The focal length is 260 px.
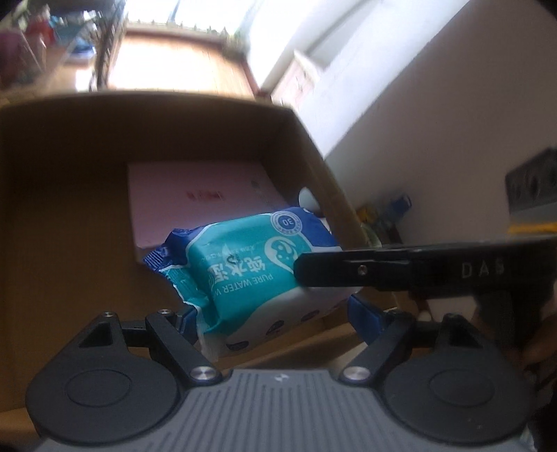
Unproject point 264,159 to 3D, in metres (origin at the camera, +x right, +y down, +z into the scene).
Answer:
(-0.024, -0.104, 0.333)

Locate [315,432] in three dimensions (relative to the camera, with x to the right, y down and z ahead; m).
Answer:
(0.007, 0.042, 0.043)

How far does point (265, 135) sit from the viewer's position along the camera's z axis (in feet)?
1.004

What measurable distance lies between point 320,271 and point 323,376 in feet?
0.241

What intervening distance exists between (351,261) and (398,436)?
91mm

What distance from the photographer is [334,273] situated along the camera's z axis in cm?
12.8

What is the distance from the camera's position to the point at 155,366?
0.199 feet

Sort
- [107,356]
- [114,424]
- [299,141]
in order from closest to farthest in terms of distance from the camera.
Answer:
[114,424] → [107,356] → [299,141]

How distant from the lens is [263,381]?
60 millimetres

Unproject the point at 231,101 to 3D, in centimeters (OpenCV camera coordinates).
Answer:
(-5.5, -14.7, 24.7)

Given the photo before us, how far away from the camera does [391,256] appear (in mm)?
112

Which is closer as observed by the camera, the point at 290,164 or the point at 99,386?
the point at 99,386

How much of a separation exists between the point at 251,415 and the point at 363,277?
88mm

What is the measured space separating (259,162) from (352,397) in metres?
0.324

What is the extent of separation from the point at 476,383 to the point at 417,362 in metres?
0.021

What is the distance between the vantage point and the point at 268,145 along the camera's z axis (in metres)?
0.322

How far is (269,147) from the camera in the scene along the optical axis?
0.323 metres

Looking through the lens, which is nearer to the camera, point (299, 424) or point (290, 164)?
point (299, 424)

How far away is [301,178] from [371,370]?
250mm

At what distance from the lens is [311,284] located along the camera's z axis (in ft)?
0.445

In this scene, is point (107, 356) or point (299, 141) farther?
point (299, 141)

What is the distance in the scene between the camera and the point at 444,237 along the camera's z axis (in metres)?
1.114

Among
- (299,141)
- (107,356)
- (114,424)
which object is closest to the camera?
(114,424)
